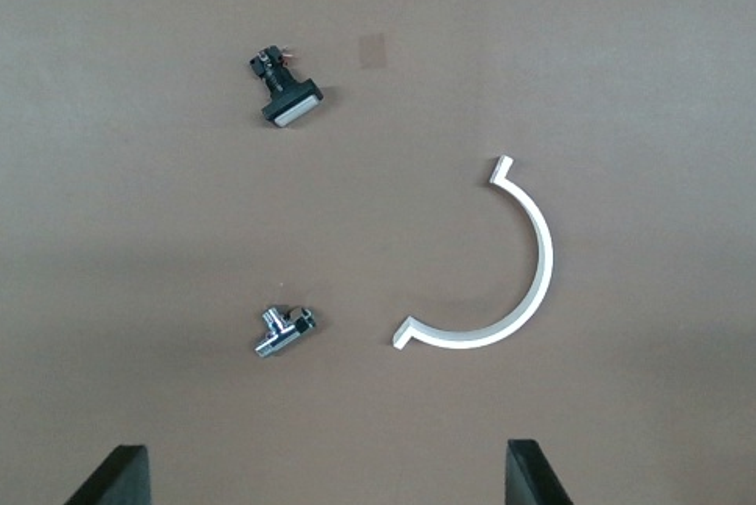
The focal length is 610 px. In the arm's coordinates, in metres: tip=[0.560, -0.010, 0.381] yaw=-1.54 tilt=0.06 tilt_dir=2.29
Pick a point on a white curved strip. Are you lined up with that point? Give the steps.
White curved strip: pixel (511, 322)
Going straight down, the gripper lands at: (376, 243)
Error right in the picture ~ 0.119 m
Error up in the picture ~ -0.070 m
Picture right, in the arm's axes = (cos(yaw), sin(yaw)) = (cos(-1.54), sin(-1.54)) = (0.031, -1.000)
Picture up, in the arm's axes = (-sin(yaw), cos(yaw)) = (1.000, 0.031)
Move = error right * picture right + error up * picture up = 0.119 * (0.031, -1.000) + (-0.070) * (1.000, 0.031) = (-0.066, -0.121) m
New position = tip + move = (0.560, -0.010) + (-0.066, -0.121) = (0.494, -0.131) m
Length of the move = sqrt((-0.066)**2 + (-0.121)**2) = 0.138 m
Lined up (within 0.02 m)? 0.138 >= 0.02, so no
